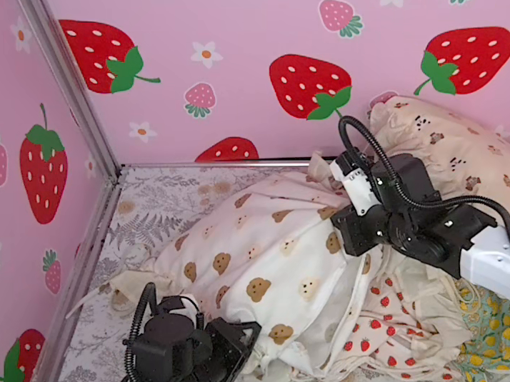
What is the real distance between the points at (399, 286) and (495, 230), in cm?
34.7
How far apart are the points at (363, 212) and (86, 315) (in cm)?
60.4
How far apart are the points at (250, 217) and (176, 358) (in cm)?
34.0
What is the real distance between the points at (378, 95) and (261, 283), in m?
0.55
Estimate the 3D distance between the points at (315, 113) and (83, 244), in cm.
59.2
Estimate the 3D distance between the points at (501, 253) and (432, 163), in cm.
39.7
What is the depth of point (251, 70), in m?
1.09
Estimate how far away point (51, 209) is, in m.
1.03
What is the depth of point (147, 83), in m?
1.10
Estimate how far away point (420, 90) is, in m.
1.14
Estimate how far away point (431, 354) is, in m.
0.86
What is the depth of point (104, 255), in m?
1.09
